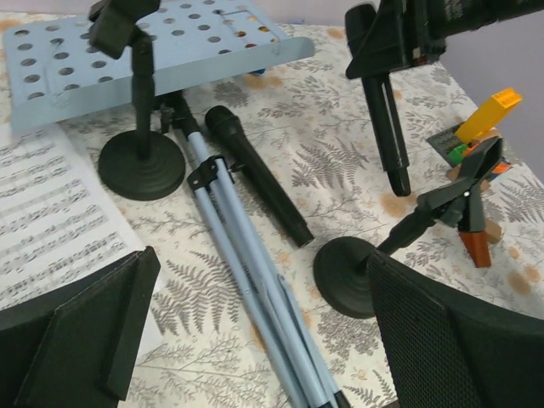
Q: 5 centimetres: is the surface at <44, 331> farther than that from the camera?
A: yep
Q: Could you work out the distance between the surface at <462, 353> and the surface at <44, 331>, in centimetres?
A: 9 centimetres
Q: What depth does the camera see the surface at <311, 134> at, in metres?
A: 0.61 metres
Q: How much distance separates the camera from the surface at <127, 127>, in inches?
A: 20 inches
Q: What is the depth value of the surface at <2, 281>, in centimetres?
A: 36 centimetres
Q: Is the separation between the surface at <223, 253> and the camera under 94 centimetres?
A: yep
